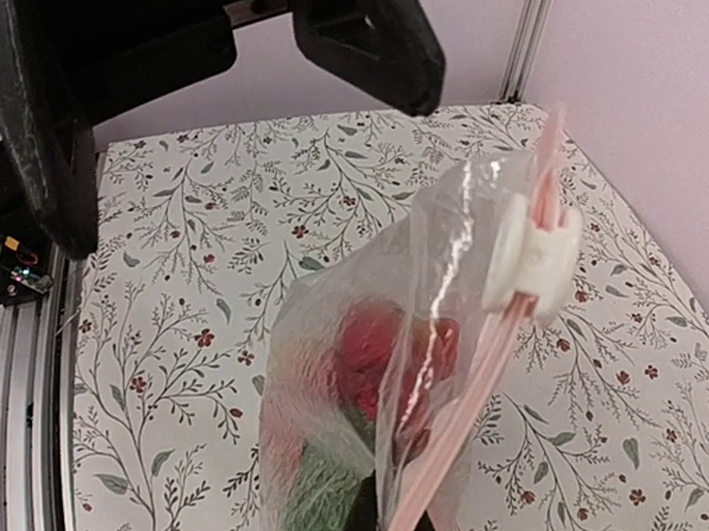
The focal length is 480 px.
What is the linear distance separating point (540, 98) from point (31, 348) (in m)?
0.823

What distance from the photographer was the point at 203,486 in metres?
0.341

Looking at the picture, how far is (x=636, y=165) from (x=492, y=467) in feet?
1.520

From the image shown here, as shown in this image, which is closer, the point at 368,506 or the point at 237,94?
the point at 368,506

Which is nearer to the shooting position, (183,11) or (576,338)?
(183,11)

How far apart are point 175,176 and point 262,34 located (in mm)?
235

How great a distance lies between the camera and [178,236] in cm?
50.7

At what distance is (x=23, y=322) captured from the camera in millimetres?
417

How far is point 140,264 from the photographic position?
18.90 inches

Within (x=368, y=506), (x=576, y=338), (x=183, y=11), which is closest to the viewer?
(x=368, y=506)

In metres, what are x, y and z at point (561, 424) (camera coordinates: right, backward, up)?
(0.187, -0.391, -0.146)

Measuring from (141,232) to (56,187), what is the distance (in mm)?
489

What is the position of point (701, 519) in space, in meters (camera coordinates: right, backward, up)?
(0.321, -0.321, -0.244)

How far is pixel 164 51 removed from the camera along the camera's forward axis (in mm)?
121

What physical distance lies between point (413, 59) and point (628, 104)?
0.630 meters

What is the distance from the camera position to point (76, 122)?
104 mm

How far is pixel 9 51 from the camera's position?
0.062m

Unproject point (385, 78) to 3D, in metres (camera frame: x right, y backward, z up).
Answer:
(0.006, -0.099, 0.041)

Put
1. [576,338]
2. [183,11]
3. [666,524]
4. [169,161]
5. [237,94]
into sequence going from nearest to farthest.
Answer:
[183,11]
[666,524]
[576,338]
[169,161]
[237,94]

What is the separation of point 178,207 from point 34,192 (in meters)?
0.508

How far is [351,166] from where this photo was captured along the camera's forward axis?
60.4 centimetres

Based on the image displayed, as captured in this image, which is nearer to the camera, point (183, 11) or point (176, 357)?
point (183, 11)

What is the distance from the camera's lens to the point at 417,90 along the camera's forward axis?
0.288ft
